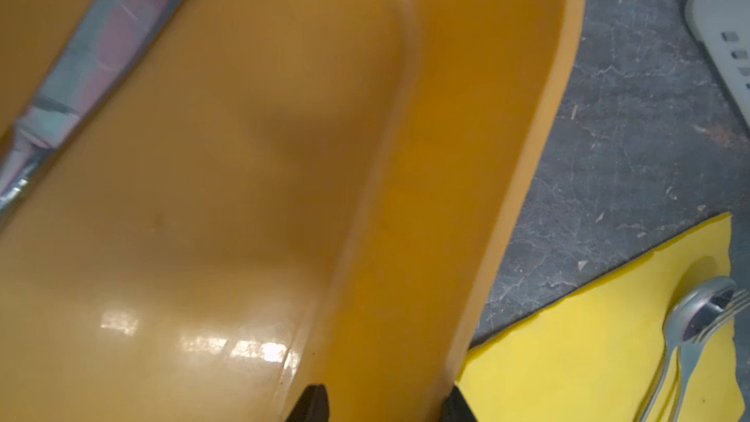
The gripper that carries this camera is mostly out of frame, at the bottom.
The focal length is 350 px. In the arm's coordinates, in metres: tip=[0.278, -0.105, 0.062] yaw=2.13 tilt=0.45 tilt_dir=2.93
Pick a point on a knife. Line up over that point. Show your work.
Knife: at (98, 56)
Where the gripper would land: (374, 410)
Gap right in the image ≈ -0.069 m
Gap up in the image ≈ 0.089 m
Image right, in the arm's axes = (cos(yaw), sin(yaw)) = (cos(2.13), sin(2.13)) = (-0.531, 0.848)
Image up, in the arm's axes = (-sin(yaw), cos(yaw)) = (-0.848, -0.531)
Move = gap right · image right + gap up · image up = -0.069 · (-0.531, 0.848) + 0.089 · (-0.848, -0.531) = (-0.039, -0.106) m
Target = tip + move = (0.278, -0.105) + (-0.039, -0.106) = (0.239, -0.211) m
Distance to move = √((-0.039)² + (-0.106)²) = 0.113 m
Lined up to begin with (within 0.02 m)? 0.113 ≥ 0.02, so no
